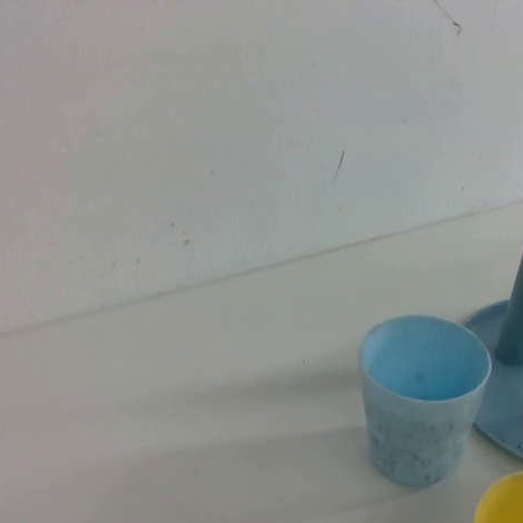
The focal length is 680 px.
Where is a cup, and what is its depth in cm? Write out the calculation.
Pixel: (423, 364)
Endpoints: (425, 317), (425, 485)
Span in pixels = 485 - 317 = 168 px
Actual span ~ 10.9 cm
Depth = focal length * actual span / span in pixels = 680 * 10.9 / 168 = 44.1 cm
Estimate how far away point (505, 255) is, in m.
0.673
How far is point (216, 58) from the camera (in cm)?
51.5
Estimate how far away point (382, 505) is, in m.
0.429
